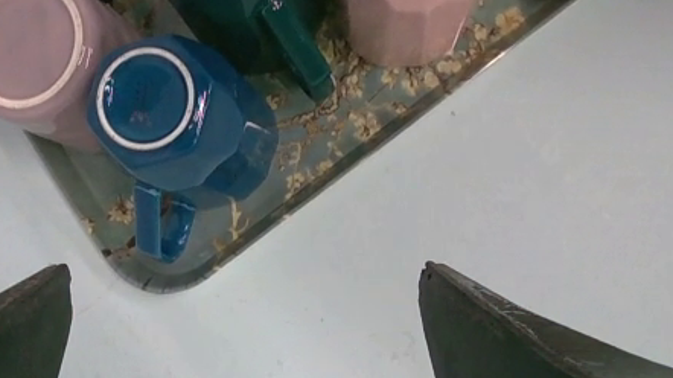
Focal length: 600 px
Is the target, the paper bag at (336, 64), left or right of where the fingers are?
Paper bag not visible
